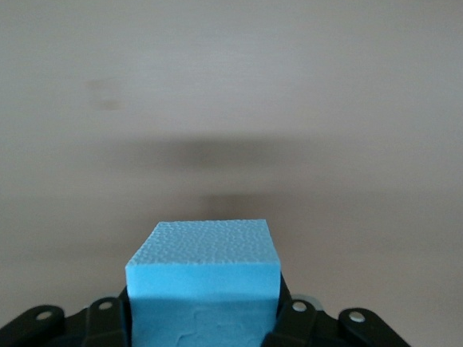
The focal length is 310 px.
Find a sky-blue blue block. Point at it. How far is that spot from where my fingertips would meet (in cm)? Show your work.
Where the fingertips would meet: at (210, 275), depth ≈ 16.4 cm
Sky-blue blue block: at (203, 278), depth ≈ 12.4 cm
Forward = object depth - fingertip depth = 12.4 - 16.4 = -4.0 cm
Right of the fingertips ≈ 0.0 cm
Down from the fingertips ≈ -1.4 cm
Distance = √(forward² + right² + down²) = √((-4.0)² + 0.0² + (-1.4)²) = 4.2 cm
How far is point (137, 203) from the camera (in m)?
0.306
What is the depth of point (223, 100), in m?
0.291
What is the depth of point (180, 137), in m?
0.296
